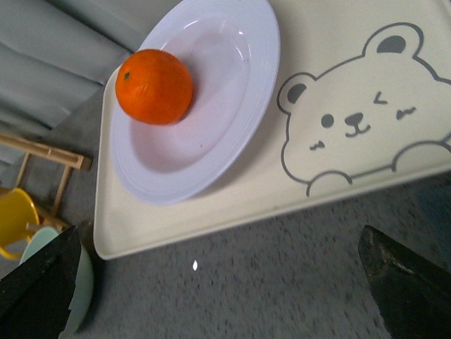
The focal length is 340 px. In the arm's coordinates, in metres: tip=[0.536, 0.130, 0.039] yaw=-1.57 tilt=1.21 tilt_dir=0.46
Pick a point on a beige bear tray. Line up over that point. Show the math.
Beige bear tray: at (355, 52)
Spot straight below the gripper: (393, 281)
Offset right in the image ≈ 0.015 m (measured parallel to the ground, though from here the point appears left of the landing spot)
Offset up in the image ≈ 0.151 m
Image right, in the arm's axes = (cos(yaw), sin(yaw)) = (cos(-1.57), sin(-1.57)) = (0.001, -1.000)
Image up, in the arm's axes = (-sin(yaw), cos(yaw)) = (1.000, 0.001)
Move = offset right * image right + offset up * image up = 0.015 * (0.001, -1.000) + 0.151 * (1.000, 0.001) = (0.151, -0.015) m
Goal = tip + move = (0.536, 0.130) + (0.151, -0.015) = (0.687, 0.115) m
Distance to move = sqrt(0.151^2 + (-0.015)^2) = 0.152 m
Already lined up (within 0.02 m)? 0.152 >= 0.02, so no
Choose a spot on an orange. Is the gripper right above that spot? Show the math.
Orange: at (153, 86)
Spot straight below the gripper: (393, 281)
Offset right in the image ≈ -0.138 m
Offset up in the image ≈ 0.176 m
Image right, in the arm's axes = (cos(yaw), sin(yaw)) = (cos(-1.57), sin(-1.57)) = (0.001, -1.000)
Image up, in the arm's axes = (-sin(yaw), cos(yaw)) = (1.000, 0.001)
Move = offset right * image right + offset up * image up = -0.138 * (0.001, -1.000) + 0.176 * (1.000, 0.001) = (0.176, 0.138) m
Goal = tip + move = (0.536, 0.130) + (0.176, 0.138) = (0.712, 0.268) m
Distance to move = sqrt(0.176^2 + 0.138^2) = 0.224 m
Lined up (within 0.02 m)? 0.224 >= 0.02, so no
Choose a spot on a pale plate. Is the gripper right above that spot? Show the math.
Pale plate: at (235, 78)
Spot straight below the gripper: (393, 281)
Offset right in the image ≈ -0.088 m
Offset up in the image ≈ 0.187 m
Image right, in the arm's axes = (cos(yaw), sin(yaw)) = (cos(-1.57), sin(-1.57)) = (0.001, -1.000)
Image up, in the arm's axes = (-sin(yaw), cos(yaw)) = (1.000, 0.001)
Move = offset right * image right + offset up * image up = -0.088 * (0.001, -1.000) + 0.187 * (1.000, 0.001) = (0.187, 0.088) m
Goal = tip + move = (0.536, 0.130) + (0.187, 0.088) = (0.723, 0.218) m
Distance to move = sqrt(0.187^2 + 0.088^2) = 0.207 m
Lined up (within 0.02 m)? 0.207 >= 0.02, so no
